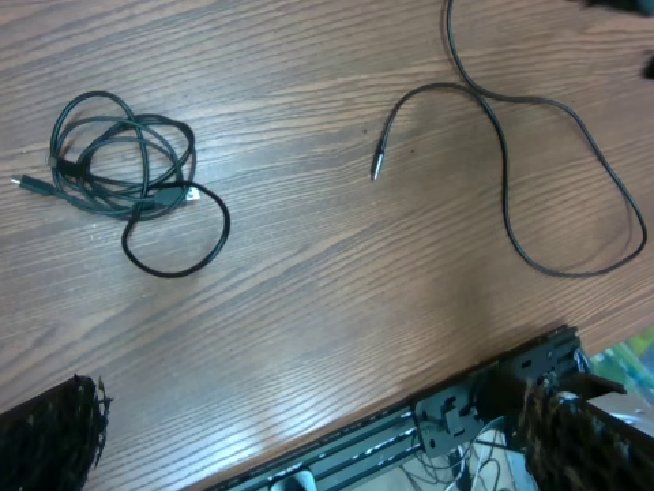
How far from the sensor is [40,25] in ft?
1.294

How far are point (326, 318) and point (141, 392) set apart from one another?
0.656 feet

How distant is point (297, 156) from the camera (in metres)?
0.472

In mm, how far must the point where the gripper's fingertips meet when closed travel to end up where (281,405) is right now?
402

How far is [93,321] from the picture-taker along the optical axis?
41.2 cm

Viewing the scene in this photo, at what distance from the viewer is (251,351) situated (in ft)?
1.508

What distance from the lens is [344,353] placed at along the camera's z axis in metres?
0.492

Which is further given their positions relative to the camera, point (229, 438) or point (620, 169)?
point (620, 169)

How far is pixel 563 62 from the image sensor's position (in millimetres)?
583

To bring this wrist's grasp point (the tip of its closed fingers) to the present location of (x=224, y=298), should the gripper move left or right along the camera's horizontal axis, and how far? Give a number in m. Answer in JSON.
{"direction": "left", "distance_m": 0.102}

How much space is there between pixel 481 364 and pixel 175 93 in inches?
18.41

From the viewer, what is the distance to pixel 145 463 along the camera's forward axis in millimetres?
428

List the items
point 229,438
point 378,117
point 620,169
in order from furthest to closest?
1. point 620,169
2. point 378,117
3. point 229,438

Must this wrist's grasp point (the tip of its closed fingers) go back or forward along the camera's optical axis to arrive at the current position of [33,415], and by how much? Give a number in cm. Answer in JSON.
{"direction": "back", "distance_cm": 2.1}

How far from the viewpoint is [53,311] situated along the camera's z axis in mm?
401

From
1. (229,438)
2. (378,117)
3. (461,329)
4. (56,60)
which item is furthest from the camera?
(461,329)

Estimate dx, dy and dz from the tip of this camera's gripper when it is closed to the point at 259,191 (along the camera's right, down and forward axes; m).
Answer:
(-0.068, -0.090, 0.365)

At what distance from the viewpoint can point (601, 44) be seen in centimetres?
60.3

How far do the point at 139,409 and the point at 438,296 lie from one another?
0.345 meters

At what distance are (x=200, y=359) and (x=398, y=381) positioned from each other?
0.225 meters

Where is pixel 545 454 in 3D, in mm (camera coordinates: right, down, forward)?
(45, 44, 92)

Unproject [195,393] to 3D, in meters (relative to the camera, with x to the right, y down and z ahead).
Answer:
(-0.133, 0.149, 0.442)

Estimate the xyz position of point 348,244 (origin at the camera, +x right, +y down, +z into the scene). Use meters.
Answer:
(0.023, -0.001, 0.492)

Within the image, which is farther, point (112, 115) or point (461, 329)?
point (461, 329)

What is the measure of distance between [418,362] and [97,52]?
0.468 meters

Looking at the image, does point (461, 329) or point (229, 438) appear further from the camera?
point (461, 329)

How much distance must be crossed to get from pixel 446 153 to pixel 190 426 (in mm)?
413
